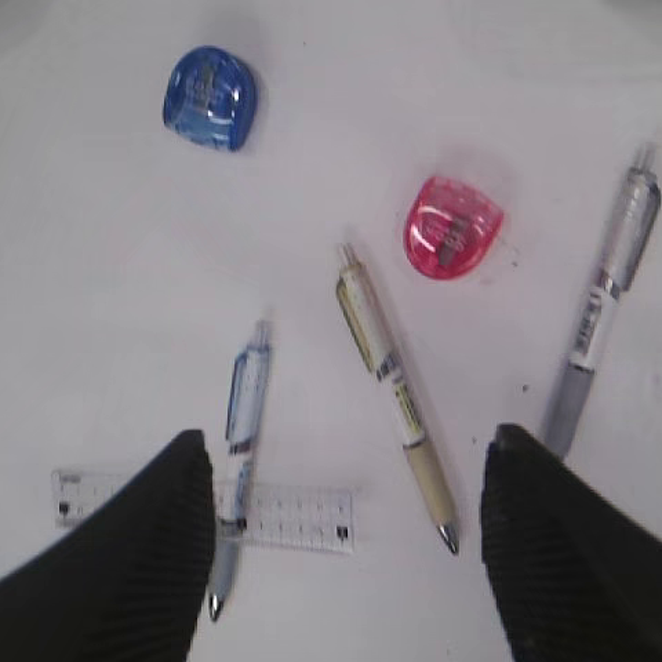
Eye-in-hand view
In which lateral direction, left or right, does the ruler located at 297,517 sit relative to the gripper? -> left
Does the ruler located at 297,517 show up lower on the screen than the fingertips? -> Yep
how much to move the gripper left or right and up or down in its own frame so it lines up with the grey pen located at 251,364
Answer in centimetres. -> left 4.0, down 8.3
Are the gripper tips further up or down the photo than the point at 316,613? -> Up
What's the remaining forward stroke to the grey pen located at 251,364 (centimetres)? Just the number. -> 17.8
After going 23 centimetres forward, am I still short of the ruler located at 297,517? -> Nope
